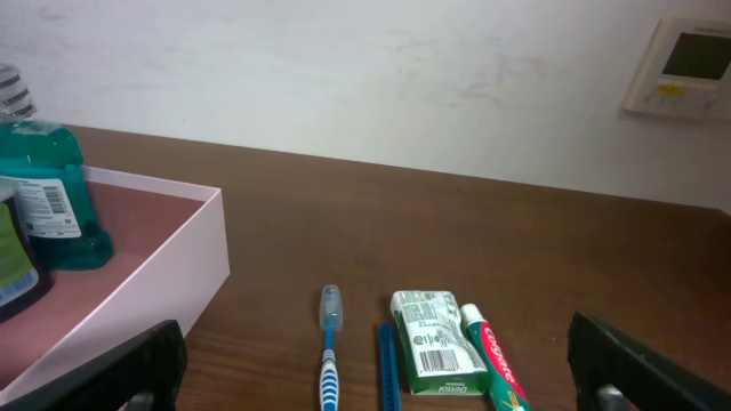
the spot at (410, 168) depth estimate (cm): 62.4
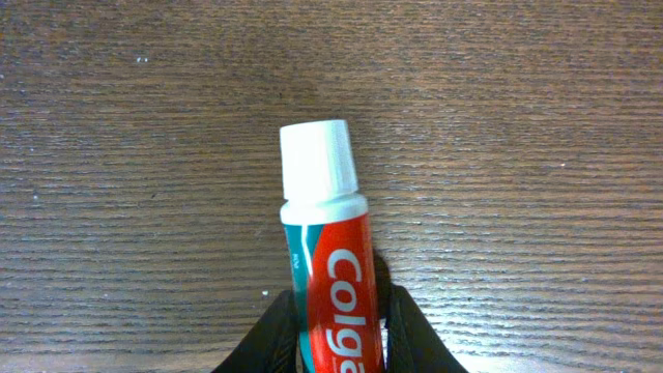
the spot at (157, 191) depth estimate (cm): 9.5
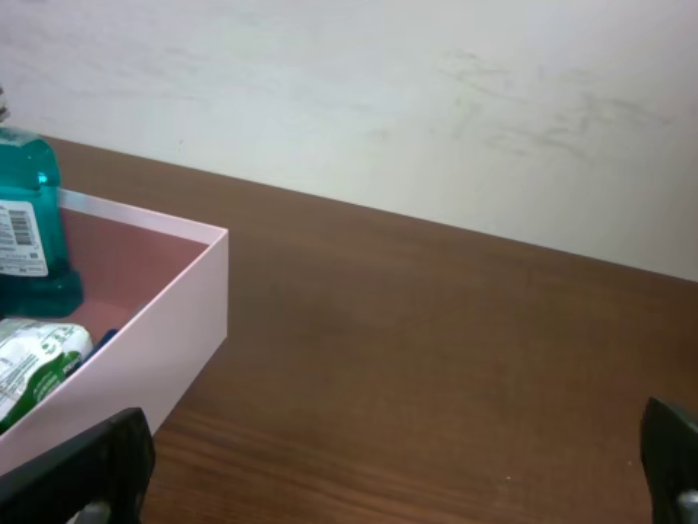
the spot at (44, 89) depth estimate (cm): 64.5
